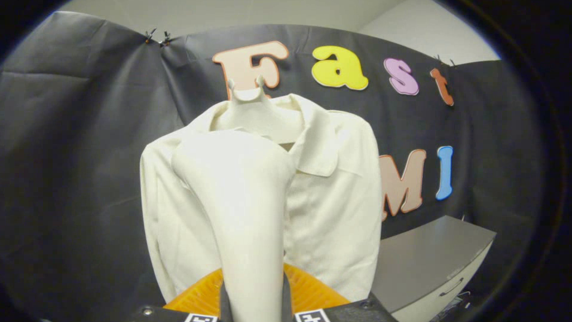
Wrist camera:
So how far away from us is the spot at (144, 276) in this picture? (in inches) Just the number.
11.7
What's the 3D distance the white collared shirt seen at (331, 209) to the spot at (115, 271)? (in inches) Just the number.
20.0
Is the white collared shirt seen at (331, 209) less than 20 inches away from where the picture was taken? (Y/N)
Y
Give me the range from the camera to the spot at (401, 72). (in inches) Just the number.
27.3
